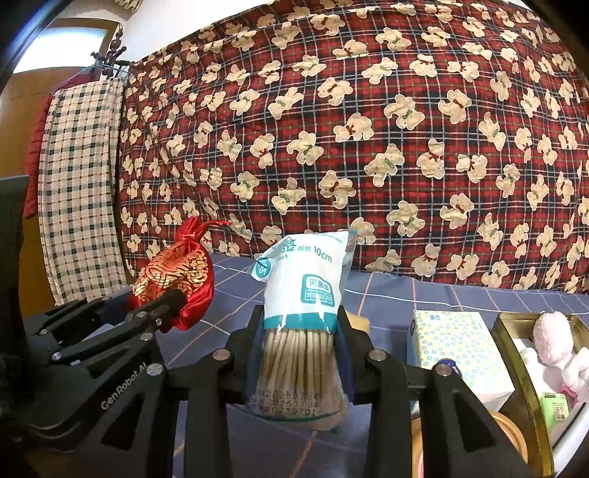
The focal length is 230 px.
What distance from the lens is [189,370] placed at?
6.9 cm

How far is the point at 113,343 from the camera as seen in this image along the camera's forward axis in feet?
0.252

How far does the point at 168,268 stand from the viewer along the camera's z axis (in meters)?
0.146

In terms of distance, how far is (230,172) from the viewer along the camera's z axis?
1.591 ft

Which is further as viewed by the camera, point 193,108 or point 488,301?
point 193,108

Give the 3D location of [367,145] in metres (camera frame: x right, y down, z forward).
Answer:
(0.127, -0.197, 0.364)

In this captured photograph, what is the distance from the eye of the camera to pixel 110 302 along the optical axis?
11.5 cm

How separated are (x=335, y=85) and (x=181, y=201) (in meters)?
0.538

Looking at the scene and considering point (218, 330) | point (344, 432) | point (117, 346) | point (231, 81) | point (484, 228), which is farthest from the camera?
point (231, 81)

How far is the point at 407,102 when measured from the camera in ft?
1.012

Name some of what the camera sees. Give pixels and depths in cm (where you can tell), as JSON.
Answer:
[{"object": "gold-rimmed box", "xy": [515, 360]}, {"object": "pink plush toy", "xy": [552, 338]}, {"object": "red bear-print quilt", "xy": [368, 128], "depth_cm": 35.4}, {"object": "dotted tissue box", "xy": [457, 349], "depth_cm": 15.1}]

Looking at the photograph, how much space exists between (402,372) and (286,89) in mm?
509

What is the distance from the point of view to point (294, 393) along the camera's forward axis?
8.0 centimetres

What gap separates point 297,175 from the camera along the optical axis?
0.431 m

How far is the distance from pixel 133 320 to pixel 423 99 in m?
0.494

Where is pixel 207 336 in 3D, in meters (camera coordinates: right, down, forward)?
(-0.116, 0.107, 0.260)

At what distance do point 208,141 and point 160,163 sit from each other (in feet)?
0.868

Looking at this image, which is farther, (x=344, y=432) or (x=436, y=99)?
(x=436, y=99)
